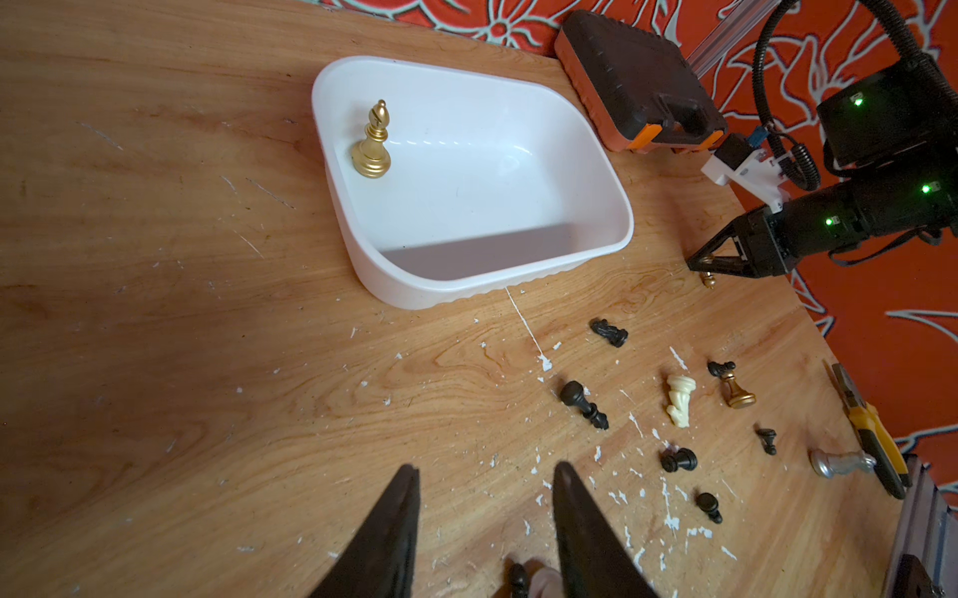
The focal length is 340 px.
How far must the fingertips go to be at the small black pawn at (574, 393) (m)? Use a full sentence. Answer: The small black pawn at (574, 393) is located 0.179 m from the end effector's fingertips.
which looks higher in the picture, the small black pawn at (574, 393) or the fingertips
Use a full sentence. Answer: The small black pawn at (574, 393) is higher in the picture.
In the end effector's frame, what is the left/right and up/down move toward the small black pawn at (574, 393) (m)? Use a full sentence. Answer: To line the gripper up with the small black pawn at (574, 393) in its own frame, it should move 0.069 m to the right and 0.096 m down.
